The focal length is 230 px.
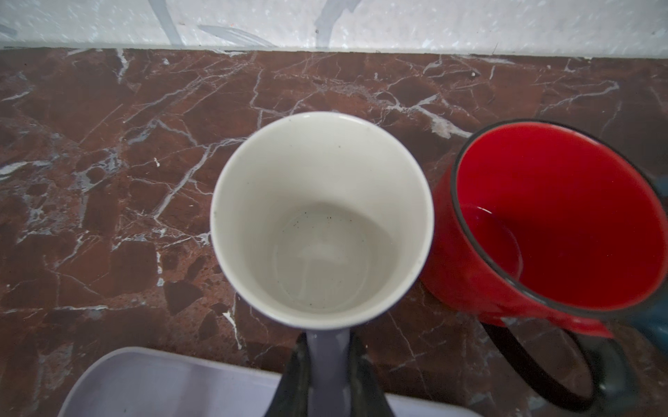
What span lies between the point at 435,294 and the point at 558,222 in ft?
0.266

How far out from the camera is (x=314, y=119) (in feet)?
0.365

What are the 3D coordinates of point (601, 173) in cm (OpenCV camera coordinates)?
(13.5, -1.7, 11.5)

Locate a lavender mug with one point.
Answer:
[322,216]

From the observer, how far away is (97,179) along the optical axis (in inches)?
8.87

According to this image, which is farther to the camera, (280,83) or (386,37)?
(386,37)

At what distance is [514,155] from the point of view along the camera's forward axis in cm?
13.2

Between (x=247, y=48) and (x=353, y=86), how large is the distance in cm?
15.4

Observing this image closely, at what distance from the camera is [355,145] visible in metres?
0.117

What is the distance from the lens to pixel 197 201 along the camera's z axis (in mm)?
211

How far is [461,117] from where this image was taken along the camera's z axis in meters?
0.231

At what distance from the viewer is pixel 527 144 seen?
0.415ft

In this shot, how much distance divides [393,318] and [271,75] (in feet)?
0.860

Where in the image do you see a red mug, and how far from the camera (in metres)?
[542, 223], 0.148 metres

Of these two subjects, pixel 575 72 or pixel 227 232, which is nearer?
pixel 227 232

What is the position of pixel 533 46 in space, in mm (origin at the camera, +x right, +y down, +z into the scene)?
(251, -185, 283)

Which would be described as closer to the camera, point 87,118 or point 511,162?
point 511,162

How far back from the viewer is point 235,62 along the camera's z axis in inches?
11.03

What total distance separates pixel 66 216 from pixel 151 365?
0.519 ft
